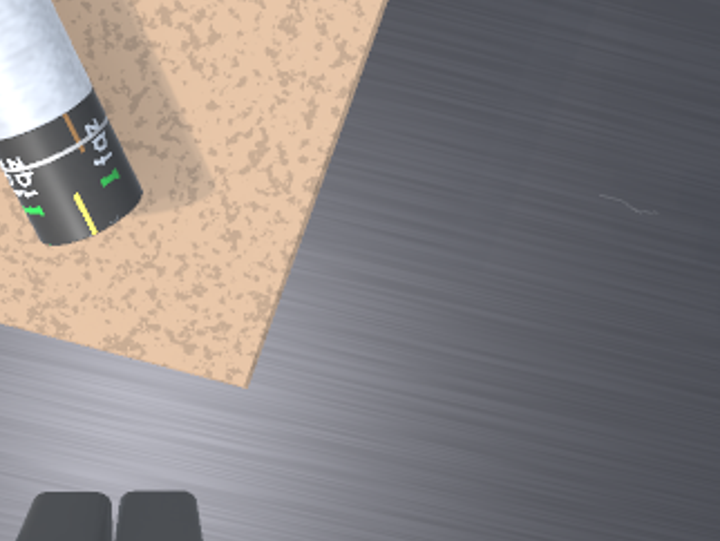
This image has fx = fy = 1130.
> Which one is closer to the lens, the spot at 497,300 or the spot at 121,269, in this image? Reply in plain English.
The spot at 121,269 is closest.
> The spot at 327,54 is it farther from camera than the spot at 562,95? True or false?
false
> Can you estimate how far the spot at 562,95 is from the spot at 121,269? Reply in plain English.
~87 mm
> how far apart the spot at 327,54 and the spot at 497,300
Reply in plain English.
That's roughly 87 mm.
